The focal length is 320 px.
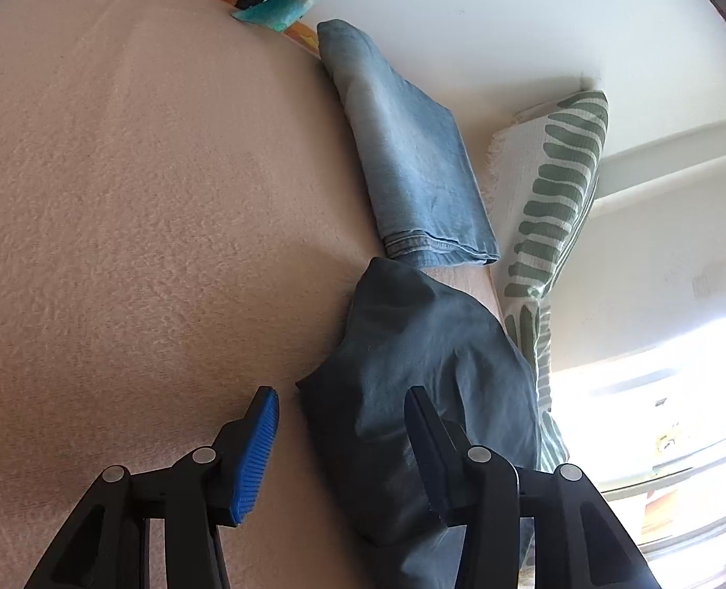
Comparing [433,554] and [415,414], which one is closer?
[415,414]

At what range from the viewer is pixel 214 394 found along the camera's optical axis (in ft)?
0.36

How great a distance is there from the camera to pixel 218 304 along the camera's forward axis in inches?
4.92

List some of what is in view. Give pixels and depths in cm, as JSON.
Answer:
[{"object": "beige blanket", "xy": [129, 215], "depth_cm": 10.1}]

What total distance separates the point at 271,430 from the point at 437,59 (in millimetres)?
537

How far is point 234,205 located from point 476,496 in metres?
0.15

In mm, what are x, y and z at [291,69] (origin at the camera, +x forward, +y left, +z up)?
(229, 60, 202)

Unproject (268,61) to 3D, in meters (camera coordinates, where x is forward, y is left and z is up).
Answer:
(0.207, 0.074, 0.196)

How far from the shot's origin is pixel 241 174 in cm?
15.5

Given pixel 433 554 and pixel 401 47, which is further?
pixel 401 47

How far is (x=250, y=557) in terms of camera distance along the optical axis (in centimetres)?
9.2

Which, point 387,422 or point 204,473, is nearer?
point 204,473

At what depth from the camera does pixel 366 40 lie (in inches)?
10.45

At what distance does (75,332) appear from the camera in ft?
0.24

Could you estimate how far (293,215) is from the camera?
0.18m

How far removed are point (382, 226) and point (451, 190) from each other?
16.1cm

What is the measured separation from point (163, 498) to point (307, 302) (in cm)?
12.2

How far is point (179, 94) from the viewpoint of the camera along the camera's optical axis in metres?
0.13
